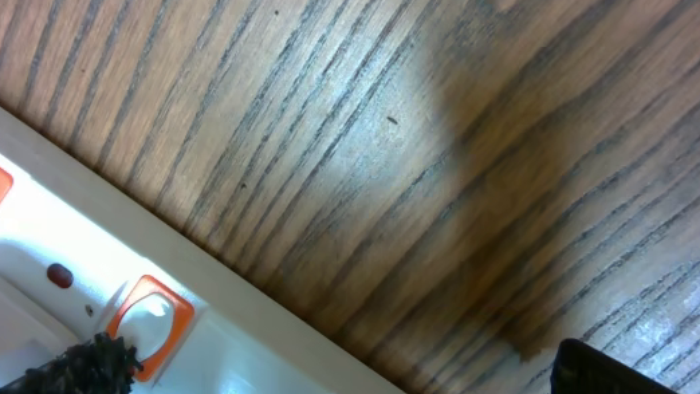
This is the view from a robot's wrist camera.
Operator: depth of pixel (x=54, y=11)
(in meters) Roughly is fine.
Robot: 0.11 m
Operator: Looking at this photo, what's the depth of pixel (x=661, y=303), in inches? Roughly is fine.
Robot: 4 in
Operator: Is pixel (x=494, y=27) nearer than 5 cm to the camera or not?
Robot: Nope
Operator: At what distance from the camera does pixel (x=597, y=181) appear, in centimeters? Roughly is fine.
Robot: 10 cm
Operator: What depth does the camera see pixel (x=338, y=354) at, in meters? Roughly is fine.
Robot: 0.11 m
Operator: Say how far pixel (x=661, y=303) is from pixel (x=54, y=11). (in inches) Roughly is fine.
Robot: 7 in
